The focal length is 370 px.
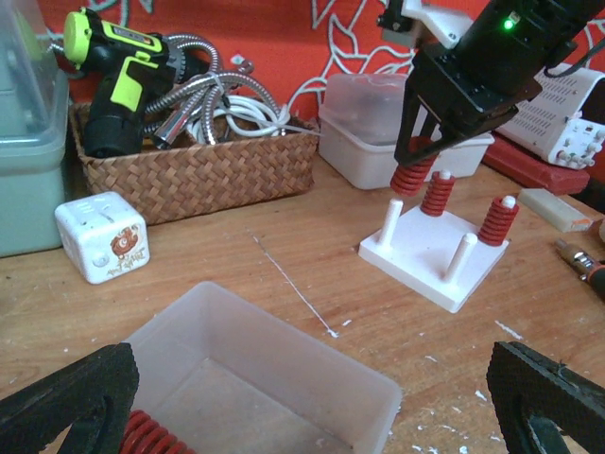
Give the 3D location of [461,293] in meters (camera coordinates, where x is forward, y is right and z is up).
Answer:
(0.362, 0.151, -0.061)

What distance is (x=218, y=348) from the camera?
0.884ft

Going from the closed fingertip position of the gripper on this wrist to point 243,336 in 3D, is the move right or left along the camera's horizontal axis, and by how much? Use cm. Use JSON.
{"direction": "left", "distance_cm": 4.5}

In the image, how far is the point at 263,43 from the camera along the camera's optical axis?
0.547 m

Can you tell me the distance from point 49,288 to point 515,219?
573 mm

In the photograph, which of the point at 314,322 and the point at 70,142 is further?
the point at 70,142

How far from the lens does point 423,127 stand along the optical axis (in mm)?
339

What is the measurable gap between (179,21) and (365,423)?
0.519 metres

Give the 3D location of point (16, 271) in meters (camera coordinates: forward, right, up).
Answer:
(0.324, -0.260, -0.036)

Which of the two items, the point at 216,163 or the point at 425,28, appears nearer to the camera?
the point at 425,28

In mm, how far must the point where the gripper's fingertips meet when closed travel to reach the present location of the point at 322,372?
139

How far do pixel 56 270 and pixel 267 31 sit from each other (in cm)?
42.4

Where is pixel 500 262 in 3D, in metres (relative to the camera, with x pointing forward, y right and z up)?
(0.441, 0.230, -0.037)

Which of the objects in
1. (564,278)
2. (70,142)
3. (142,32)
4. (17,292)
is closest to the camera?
(17,292)

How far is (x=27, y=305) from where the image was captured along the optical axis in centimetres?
29.8

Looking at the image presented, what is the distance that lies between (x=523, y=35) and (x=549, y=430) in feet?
0.750

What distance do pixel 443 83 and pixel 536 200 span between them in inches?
16.01

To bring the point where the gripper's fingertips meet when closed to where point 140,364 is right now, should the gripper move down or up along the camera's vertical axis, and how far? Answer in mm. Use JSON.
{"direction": "down", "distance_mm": 44}

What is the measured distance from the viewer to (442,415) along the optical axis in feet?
0.880

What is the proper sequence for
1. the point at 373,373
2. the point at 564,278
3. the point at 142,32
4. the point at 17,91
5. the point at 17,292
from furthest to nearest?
the point at 142,32 > the point at 564,278 > the point at 17,292 > the point at 17,91 > the point at 373,373

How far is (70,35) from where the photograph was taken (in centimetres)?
38.9

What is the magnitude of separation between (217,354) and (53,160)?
20.6 cm

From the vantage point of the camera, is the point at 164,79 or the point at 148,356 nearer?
the point at 148,356

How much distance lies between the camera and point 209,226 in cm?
41.9

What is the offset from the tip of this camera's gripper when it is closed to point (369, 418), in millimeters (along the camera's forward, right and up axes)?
(126, 36, -79)

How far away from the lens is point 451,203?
0.546m

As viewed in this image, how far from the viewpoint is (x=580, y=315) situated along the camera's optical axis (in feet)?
1.251
